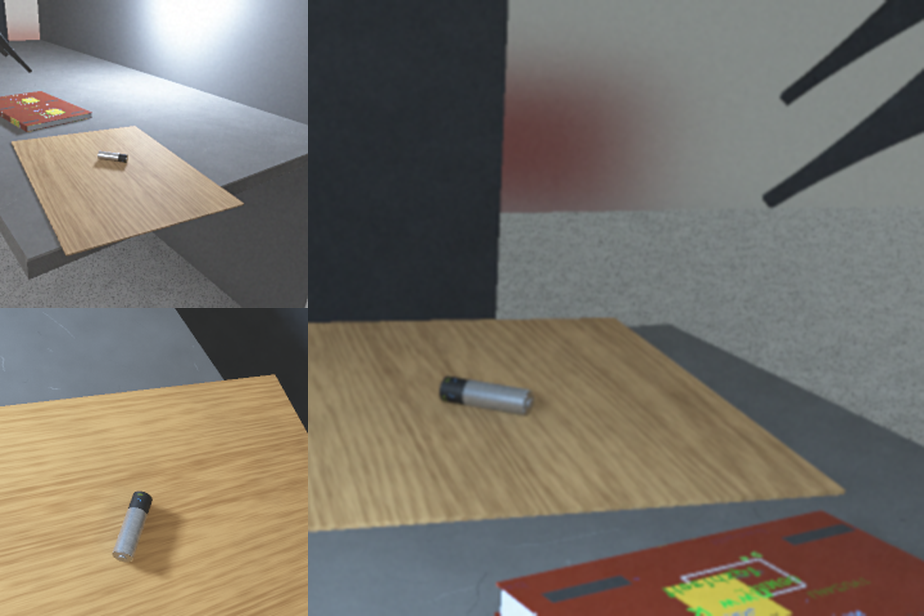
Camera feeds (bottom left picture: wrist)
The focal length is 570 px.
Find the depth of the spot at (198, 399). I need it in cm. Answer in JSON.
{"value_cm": 47.9}

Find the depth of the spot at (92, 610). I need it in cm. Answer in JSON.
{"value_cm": 35.2}

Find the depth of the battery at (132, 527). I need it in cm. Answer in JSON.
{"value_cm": 37.7}

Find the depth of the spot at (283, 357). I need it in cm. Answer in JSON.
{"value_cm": 90.6}

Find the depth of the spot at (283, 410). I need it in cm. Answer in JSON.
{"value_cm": 50.8}

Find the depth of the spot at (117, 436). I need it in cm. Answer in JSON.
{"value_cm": 43.1}

